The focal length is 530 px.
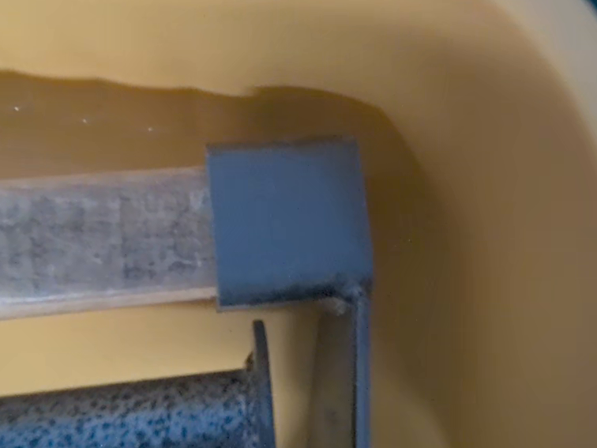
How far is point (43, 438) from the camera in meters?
0.089

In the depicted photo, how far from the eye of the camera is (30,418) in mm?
90

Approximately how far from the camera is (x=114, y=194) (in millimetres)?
97

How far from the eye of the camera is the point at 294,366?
130 millimetres

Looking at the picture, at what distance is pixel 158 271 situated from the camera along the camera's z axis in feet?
0.317

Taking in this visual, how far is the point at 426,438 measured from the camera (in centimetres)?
12.7

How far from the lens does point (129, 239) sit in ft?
0.318

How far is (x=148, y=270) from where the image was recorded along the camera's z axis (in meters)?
0.096
